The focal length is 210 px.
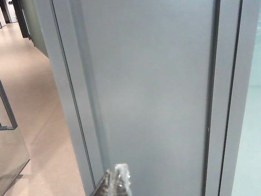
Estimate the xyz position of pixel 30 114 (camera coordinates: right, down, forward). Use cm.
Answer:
(-123.7, 19.9, 258.8)

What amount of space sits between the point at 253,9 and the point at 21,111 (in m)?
2.858

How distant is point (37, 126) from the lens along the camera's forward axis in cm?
232.8

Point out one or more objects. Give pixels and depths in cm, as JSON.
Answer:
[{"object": "wall panel", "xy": [153, 85], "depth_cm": 33.9}]

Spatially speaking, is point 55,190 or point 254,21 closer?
point 254,21

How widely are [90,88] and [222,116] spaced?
0.741ft

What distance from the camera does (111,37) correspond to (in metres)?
0.308

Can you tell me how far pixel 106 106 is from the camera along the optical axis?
1.179 ft

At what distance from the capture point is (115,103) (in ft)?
1.168

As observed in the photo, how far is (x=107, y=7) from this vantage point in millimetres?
290

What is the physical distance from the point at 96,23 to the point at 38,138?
206.9 cm

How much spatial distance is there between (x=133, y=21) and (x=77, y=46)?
0.294 feet

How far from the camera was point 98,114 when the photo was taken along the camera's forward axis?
1.195 ft

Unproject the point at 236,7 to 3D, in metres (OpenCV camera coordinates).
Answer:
(0.143, -0.122, 0.274)

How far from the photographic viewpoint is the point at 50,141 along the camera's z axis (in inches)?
80.06

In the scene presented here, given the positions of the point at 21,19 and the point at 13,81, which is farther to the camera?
the point at 21,19

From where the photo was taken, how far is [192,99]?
1.136ft
